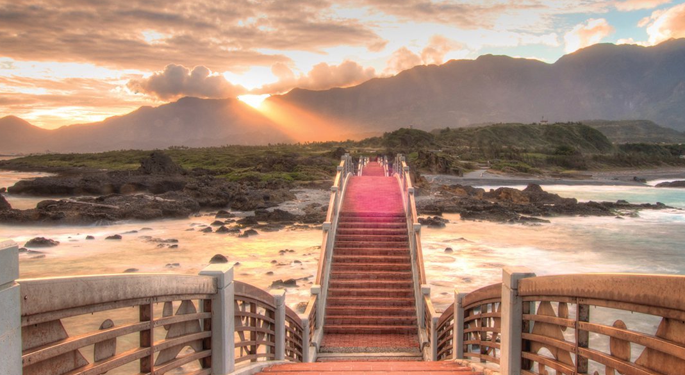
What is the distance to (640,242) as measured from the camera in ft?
99.4

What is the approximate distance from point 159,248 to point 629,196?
50808 millimetres

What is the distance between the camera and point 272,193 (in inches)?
1699

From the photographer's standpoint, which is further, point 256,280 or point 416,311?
point 256,280

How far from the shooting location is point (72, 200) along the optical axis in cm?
4206

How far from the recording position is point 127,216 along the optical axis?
3511 cm

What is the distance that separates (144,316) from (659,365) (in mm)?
3238

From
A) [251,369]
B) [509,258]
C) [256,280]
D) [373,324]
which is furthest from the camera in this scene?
[509,258]

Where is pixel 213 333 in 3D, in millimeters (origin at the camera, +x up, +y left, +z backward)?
(-1337, 1174, -4853)

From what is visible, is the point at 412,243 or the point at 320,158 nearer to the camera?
the point at 412,243

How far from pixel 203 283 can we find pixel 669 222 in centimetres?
4101

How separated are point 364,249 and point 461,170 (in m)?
48.9

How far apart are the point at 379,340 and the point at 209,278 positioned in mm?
8823

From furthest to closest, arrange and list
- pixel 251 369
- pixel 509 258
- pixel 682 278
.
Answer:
pixel 509 258
pixel 251 369
pixel 682 278

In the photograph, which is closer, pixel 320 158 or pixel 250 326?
pixel 250 326

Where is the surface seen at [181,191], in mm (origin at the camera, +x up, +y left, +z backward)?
(-407, 13402, -44627)

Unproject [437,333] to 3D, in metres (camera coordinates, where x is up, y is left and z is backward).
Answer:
(-3.03, -1.98, -10.66)

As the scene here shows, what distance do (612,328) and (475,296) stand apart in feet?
12.2

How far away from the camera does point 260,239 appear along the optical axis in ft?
91.4

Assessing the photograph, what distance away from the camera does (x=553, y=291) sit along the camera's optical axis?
4.04 meters

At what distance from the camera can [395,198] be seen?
19.1 meters

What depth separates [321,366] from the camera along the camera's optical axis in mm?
7220

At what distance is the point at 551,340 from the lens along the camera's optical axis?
13.5 ft
